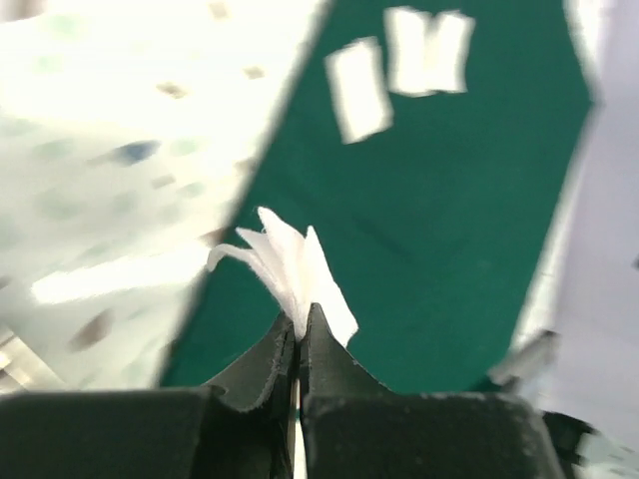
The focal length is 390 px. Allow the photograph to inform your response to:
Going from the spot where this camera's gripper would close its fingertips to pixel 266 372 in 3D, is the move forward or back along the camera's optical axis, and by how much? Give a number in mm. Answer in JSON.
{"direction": "back", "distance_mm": 66}

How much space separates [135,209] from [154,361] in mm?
97

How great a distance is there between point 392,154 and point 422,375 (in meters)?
0.279

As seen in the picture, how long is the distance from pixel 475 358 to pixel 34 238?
556 millimetres

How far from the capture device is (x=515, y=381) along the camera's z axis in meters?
0.712

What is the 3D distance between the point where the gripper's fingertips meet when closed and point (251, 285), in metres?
0.135

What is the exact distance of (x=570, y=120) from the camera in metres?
0.637

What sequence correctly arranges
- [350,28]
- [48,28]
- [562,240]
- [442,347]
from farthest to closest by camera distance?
[562,240] > [442,347] > [350,28] > [48,28]

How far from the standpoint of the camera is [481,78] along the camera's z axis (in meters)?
0.426

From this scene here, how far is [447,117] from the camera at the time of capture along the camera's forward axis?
1.301 ft

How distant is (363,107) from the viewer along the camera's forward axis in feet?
1.027

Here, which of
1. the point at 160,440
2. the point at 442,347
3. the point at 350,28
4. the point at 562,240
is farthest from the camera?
the point at 562,240

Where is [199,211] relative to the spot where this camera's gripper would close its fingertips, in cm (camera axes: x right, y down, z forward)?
(-7.1, -4.4, 9.5)

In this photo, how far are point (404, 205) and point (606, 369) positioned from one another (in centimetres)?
67.2

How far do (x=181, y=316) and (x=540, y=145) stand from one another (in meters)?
0.561

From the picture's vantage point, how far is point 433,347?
478 mm

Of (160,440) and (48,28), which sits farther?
(48,28)

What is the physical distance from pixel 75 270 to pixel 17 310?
3.1cm

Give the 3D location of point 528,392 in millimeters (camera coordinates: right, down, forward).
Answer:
(408, 302, 775)

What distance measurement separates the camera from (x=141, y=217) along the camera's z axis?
22.0cm

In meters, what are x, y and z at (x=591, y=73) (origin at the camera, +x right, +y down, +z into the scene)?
(0.457, -0.291, 0.662)

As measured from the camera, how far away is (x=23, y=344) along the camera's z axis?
7.64 inches

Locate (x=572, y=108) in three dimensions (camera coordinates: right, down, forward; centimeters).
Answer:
(40.3, -22.0, 62.9)

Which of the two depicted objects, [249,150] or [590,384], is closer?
[249,150]

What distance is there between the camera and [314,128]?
0.283 metres

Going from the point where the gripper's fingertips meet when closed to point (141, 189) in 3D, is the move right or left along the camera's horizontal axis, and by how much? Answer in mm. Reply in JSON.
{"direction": "left", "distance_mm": 96}
